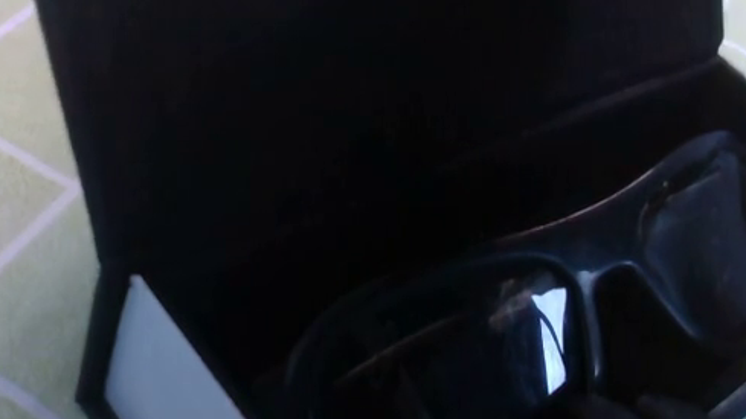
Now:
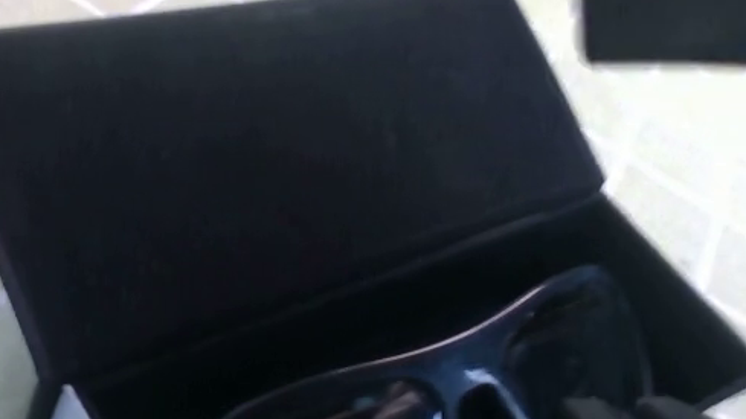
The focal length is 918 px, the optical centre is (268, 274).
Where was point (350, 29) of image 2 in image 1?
out of view
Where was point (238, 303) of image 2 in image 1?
[334, 182]
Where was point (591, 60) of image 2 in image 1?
moved
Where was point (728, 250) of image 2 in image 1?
out of view
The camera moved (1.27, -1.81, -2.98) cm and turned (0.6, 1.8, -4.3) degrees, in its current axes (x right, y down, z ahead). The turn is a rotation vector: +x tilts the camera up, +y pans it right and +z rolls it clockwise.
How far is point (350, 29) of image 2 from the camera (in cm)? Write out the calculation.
In image 1: out of view, so can't triangulate
Depth by eye ≈ 21.7 cm
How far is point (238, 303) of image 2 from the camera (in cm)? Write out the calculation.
In image 1: (334, 182)
Lens distortion: small
Without the rotation = (334, 182) rotated by (-0.6, -1.8, 4.3) degrees = (311, 196)
Parallax in y = 196 - 303 = -107 px
Pixels from centre = 196 - 274 = -78 px
Depth = (focal length × move down - pixels from centre × move ahead) / parallax = (918 × (-1.81) - (-78) × (-2.98)) / (-107) = (-1661.58 - 232.44) / (-107) = -1894.02 / (-107) = 17.7 cm
